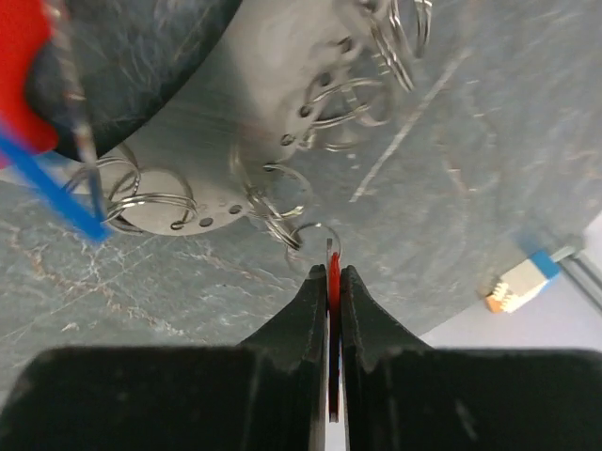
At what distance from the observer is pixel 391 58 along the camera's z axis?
0.374 feet

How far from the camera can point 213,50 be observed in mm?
90

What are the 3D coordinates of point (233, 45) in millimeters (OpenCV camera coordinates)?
(-15, -40, 91)

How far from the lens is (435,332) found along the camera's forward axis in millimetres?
511

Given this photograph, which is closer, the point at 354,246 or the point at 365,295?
the point at 365,295

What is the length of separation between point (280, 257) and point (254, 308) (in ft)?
0.129

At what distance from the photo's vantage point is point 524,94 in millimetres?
161

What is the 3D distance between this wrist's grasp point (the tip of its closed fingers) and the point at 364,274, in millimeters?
87

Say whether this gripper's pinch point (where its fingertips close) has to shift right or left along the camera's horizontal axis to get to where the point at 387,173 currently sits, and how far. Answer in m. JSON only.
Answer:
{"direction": "right", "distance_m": 0.022}

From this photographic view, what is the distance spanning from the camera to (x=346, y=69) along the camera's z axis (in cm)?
11.0

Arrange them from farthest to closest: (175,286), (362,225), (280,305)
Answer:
(280,305), (362,225), (175,286)

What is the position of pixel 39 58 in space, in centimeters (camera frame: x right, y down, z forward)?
(-4.7, -3.0, 7.7)

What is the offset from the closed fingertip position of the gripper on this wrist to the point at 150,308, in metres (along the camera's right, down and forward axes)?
(-0.068, 0.014, 0.009)

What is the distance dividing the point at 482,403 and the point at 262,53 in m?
0.088

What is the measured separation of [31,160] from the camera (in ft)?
0.295

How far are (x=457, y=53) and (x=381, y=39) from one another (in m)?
0.033

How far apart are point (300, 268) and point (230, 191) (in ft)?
0.233

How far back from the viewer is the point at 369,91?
0.394 feet

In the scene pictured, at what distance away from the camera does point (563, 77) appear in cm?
16.5

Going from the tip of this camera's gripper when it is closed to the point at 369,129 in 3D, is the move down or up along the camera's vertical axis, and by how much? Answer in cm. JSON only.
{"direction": "up", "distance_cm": 4.9}

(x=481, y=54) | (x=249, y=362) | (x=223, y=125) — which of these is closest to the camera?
(x=249, y=362)

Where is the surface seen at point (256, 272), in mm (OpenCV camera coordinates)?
(-18, 19, 172)

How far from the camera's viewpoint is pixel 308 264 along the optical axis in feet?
0.621

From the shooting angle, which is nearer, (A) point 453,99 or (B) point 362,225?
(A) point 453,99

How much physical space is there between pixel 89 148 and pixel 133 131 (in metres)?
0.010

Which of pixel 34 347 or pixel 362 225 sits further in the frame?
pixel 362 225
